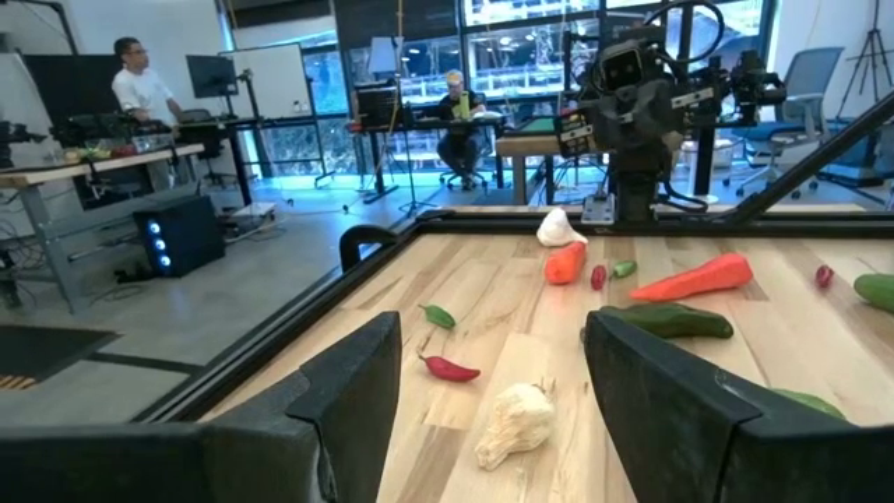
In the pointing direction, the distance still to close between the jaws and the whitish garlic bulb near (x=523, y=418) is 6 in.
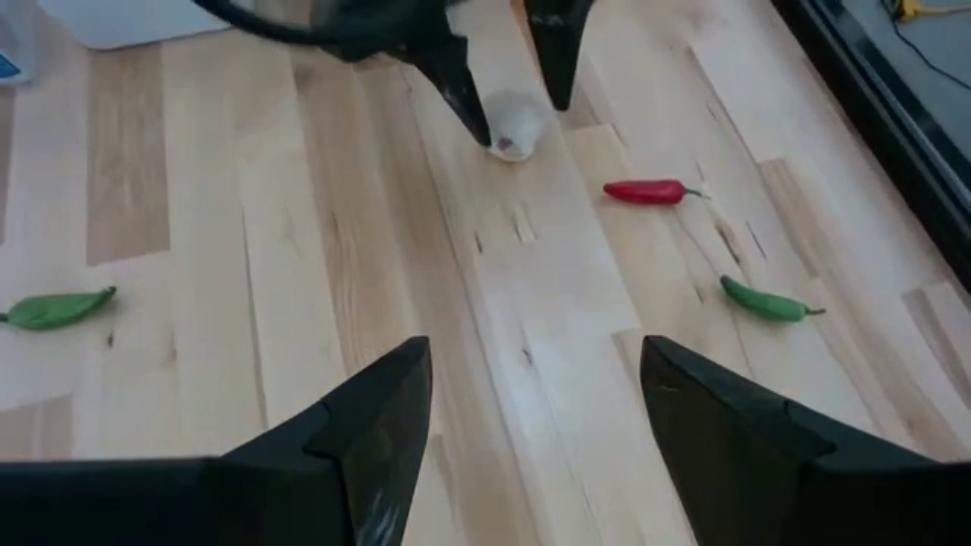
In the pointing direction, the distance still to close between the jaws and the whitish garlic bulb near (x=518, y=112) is 10 in.
